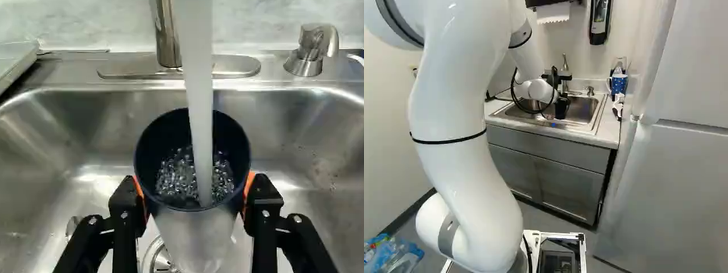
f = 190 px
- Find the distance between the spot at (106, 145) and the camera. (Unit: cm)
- about 37.8 centimetres
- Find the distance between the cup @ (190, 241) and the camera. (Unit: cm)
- about 11.9 centimetres
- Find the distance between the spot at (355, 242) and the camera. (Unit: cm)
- about 23.6 centimetres
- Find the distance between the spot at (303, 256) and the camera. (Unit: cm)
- about 9.8 centimetres
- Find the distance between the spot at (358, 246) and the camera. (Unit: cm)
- about 23.0 centimetres
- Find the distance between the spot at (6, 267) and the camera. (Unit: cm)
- about 28.9 centimetres
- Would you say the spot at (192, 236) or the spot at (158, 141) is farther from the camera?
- the spot at (158, 141)
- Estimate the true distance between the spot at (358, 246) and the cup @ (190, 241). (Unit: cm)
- about 26.6 centimetres
